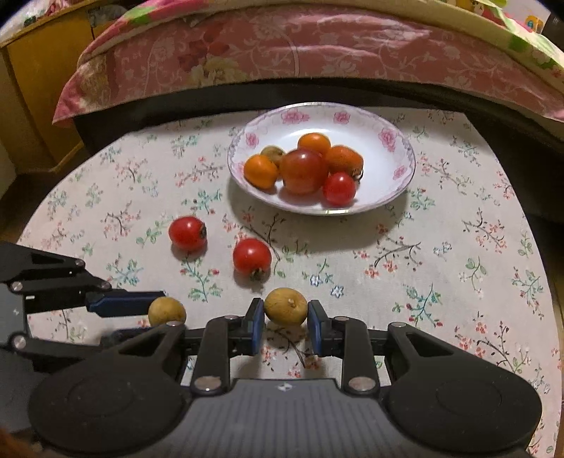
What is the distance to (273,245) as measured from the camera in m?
0.22

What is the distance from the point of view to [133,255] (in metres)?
0.22

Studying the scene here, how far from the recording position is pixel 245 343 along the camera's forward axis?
0.319ft

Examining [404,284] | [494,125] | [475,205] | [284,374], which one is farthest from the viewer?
[494,125]

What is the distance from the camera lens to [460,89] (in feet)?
0.82

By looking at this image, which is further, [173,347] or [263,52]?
[263,52]

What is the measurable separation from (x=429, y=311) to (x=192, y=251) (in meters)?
0.20

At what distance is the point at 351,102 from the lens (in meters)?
0.30

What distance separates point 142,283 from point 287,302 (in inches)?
5.43

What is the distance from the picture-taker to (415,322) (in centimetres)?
16.8

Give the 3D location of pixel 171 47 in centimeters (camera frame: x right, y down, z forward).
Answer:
(-16.5, -28.9, 27.7)

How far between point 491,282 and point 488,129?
25.6cm

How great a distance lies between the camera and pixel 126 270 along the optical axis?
0.21 m

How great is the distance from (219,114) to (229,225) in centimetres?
21.4

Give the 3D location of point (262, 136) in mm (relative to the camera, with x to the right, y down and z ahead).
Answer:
(-25, -121, 276)

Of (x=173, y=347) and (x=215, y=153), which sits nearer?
(x=173, y=347)

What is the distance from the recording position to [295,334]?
173 mm

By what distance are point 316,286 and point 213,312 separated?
80 millimetres

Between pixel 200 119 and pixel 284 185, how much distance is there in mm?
220

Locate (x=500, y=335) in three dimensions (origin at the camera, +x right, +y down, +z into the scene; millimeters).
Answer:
(172, 72, 147)

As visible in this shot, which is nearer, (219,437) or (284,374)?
(219,437)

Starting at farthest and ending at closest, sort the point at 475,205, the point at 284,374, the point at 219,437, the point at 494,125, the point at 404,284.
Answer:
the point at 494,125
the point at 475,205
the point at 404,284
the point at 284,374
the point at 219,437

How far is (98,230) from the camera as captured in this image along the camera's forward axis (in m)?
0.24
